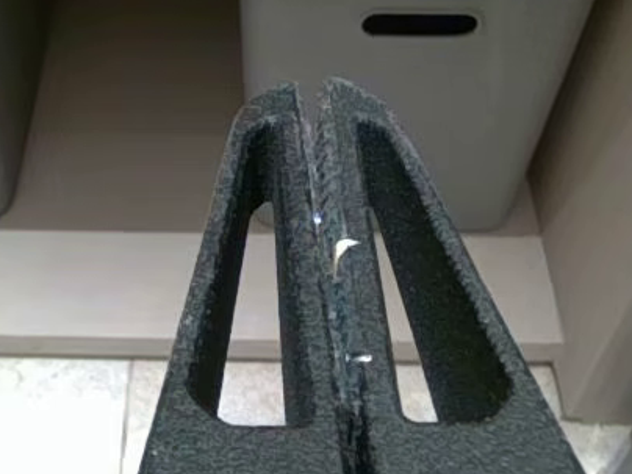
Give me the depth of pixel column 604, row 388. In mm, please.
Pixel column 604, row 388 is at a depth of 766 mm.
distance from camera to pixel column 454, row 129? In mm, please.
The camera sees pixel column 454, row 129 at a depth of 743 mm.
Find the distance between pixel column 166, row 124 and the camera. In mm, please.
In this image, the depth of pixel column 166, row 124 is roughly 914 mm.
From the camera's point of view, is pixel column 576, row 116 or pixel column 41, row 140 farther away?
Of pixel column 41, row 140 and pixel column 576, row 116, the more distant from the viewpoint is pixel column 41, row 140.
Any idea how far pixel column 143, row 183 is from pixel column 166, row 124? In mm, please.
The estimated distance from pixel column 166, row 124 to pixel column 143, row 183 is 72 mm.
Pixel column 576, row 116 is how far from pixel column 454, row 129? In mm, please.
As the crow flies, pixel column 454, row 129 to pixel column 576, row 116 is 91 mm.
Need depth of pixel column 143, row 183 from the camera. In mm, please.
The estimated depth of pixel column 143, row 183 from the camera is 872 mm.
